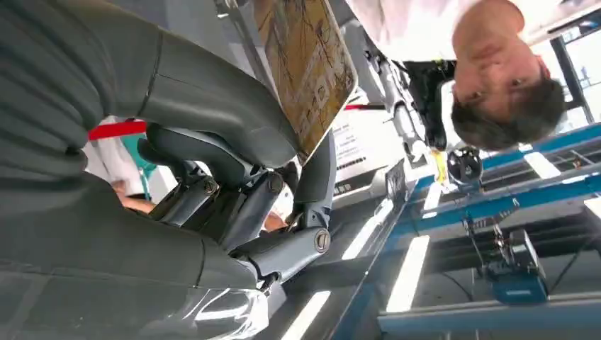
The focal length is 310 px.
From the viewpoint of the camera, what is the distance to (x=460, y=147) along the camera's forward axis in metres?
1.814

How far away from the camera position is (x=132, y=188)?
184.2 cm

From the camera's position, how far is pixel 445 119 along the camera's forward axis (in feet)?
5.751

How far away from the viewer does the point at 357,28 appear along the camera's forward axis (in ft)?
10.721

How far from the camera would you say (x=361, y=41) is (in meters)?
3.282

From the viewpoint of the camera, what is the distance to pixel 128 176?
1831 millimetres

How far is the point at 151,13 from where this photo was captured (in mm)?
1725
